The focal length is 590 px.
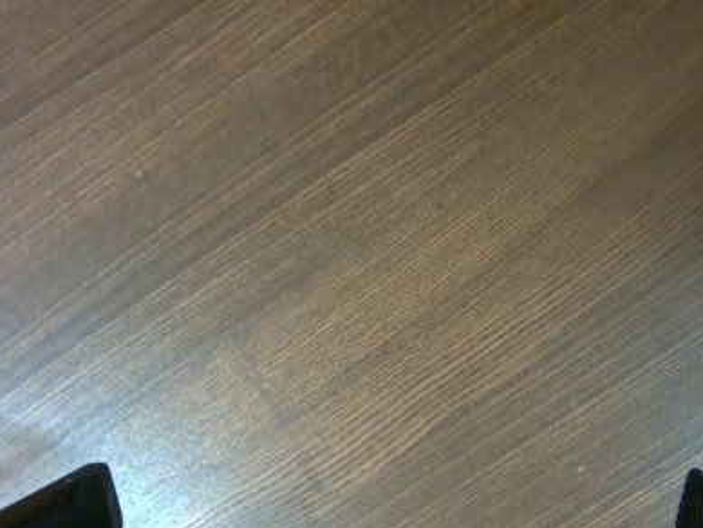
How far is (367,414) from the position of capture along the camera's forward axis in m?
0.30

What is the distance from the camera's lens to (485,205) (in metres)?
0.30

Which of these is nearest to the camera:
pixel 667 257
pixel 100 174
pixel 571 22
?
pixel 667 257

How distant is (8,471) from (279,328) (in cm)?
16.7

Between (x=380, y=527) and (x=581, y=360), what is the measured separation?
0.13 m

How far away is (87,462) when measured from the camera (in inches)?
12.78

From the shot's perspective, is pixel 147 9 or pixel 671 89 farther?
pixel 147 9

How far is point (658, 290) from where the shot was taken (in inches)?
11.13

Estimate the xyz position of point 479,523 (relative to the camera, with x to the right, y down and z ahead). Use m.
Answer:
(0.065, 0.131, 0.286)

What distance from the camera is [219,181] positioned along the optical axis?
329mm

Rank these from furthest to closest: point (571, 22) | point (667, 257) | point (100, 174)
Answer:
1. point (100, 174)
2. point (571, 22)
3. point (667, 257)

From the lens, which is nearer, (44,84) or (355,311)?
(355,311)

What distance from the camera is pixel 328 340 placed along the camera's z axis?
0.31 metres

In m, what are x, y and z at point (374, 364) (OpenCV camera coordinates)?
(0.013, 0.052, 0.304)

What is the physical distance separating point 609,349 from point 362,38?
8.32 inches

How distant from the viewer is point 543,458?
0.28 m

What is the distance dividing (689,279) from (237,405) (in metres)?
0.24

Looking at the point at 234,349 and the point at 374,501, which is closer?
the point at 374,501

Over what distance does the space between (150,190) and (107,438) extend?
13.5cm

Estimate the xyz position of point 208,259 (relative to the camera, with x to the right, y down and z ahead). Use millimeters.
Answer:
(-75, -2, 325)

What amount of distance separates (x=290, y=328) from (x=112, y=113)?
0.517 feet

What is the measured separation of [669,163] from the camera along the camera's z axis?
0.946 feet

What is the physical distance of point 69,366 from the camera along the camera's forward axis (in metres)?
0.33
